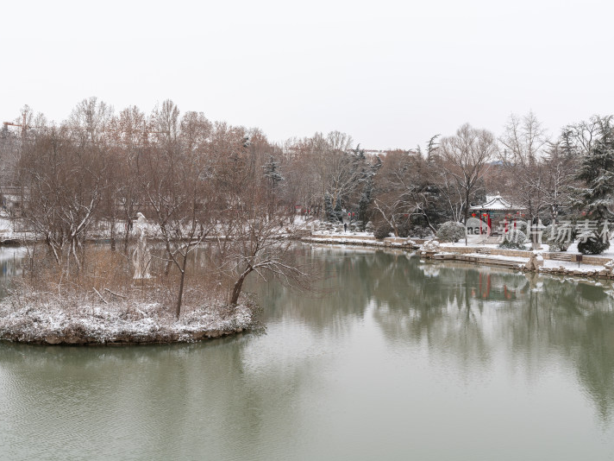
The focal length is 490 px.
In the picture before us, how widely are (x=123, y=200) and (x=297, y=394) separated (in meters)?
17.5

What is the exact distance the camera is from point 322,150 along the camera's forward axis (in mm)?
53237

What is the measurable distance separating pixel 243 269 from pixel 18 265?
14.8 meters

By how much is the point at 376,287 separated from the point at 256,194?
895cm

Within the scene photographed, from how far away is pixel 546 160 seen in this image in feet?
111

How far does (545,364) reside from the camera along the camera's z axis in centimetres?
1070

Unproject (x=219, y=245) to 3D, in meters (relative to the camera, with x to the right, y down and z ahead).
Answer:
(-2.61, 0.45, 14.60)

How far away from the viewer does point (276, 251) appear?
13.5 m

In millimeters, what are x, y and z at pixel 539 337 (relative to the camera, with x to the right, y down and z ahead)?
(6200, 2840, 12953)

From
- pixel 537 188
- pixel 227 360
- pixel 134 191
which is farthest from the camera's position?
pixel 537 188

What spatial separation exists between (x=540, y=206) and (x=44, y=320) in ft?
91.7

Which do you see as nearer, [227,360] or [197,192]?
[227,360]

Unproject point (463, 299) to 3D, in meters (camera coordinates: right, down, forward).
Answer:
(5.86, 2.57, 18.20)

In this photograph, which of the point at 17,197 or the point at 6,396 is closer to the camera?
the point at 6,396

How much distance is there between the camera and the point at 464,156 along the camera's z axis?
122 feet

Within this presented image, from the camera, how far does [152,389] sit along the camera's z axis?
896 cm

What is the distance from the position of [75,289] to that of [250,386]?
6.25 metres

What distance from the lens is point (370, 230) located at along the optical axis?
4573 cm

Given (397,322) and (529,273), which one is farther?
(529,273)

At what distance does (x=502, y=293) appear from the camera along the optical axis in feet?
63.1

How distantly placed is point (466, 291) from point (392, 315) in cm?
560

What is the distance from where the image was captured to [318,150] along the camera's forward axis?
53.3 m

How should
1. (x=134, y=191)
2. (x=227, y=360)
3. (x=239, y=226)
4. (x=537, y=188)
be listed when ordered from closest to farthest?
(x=227, y=360) < (x=239, y=226) < (x=134, y=191) < (x=537, y=188)
